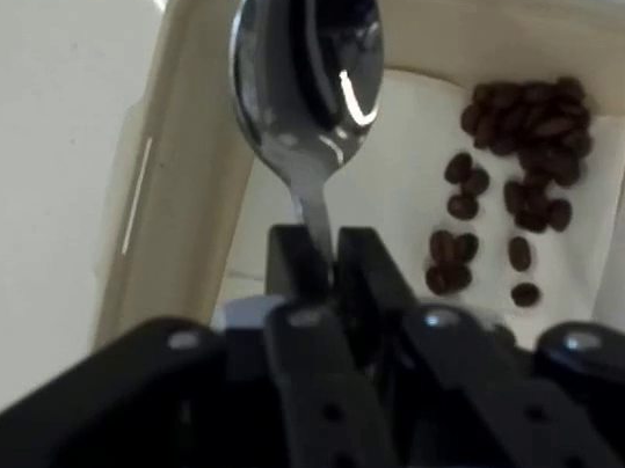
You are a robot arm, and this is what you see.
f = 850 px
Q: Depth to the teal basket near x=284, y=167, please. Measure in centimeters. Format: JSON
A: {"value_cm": null}
